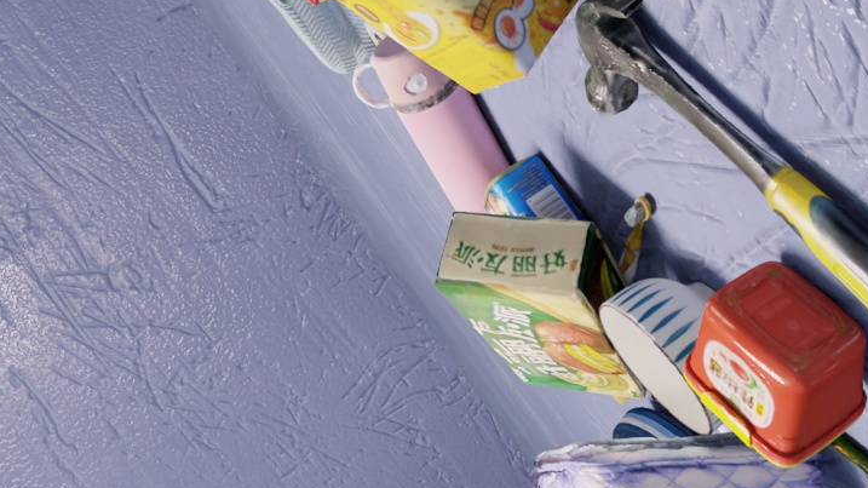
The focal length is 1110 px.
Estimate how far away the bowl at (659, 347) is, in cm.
77.7
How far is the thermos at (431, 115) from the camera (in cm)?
98.5
